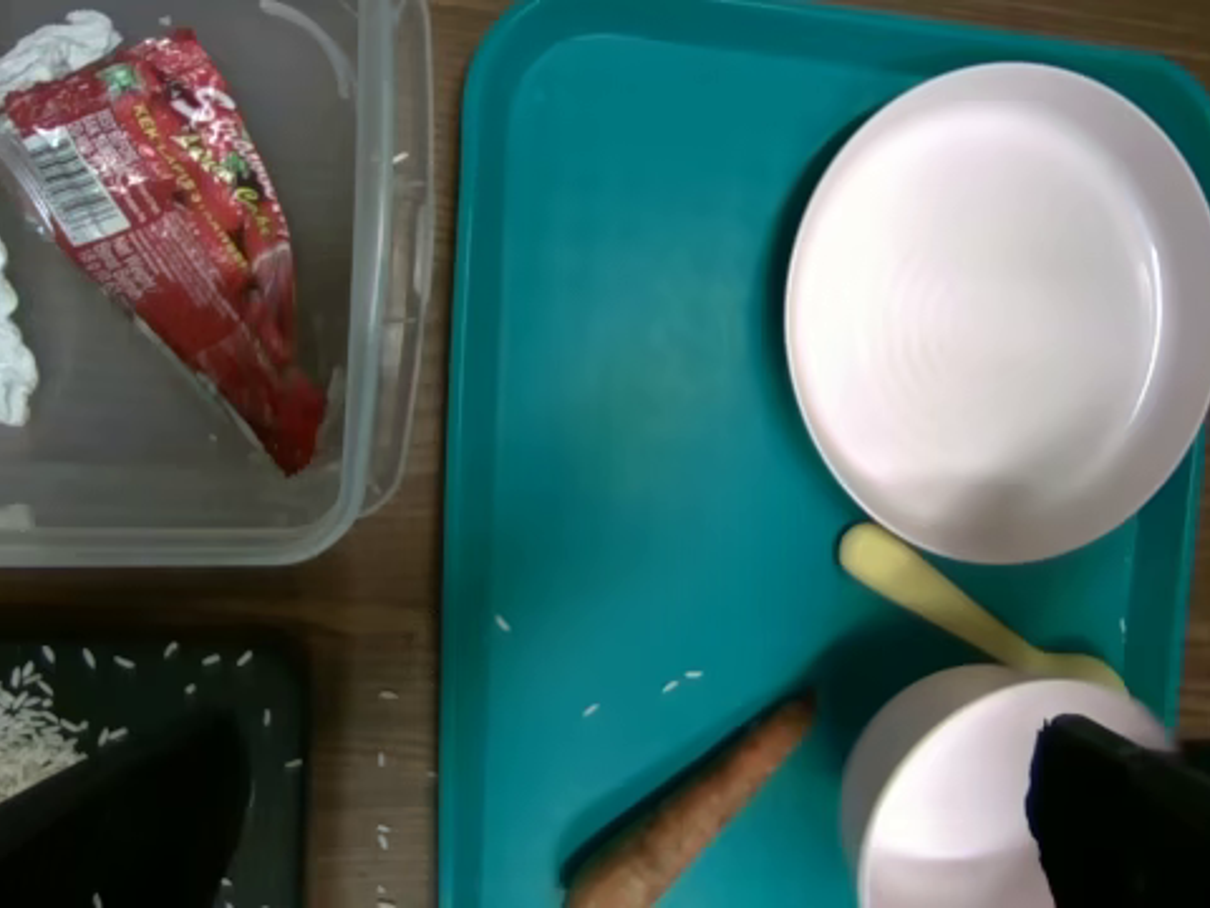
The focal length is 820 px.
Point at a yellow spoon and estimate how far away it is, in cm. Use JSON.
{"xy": [878, 556], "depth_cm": 31.7}
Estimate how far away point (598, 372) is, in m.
0.301
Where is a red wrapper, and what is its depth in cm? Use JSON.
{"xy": [162, 205], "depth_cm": 25.2}
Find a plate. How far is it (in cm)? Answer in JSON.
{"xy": [1007, 291], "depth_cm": 32.6}
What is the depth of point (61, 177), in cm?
24.1
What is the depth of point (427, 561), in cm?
29.7
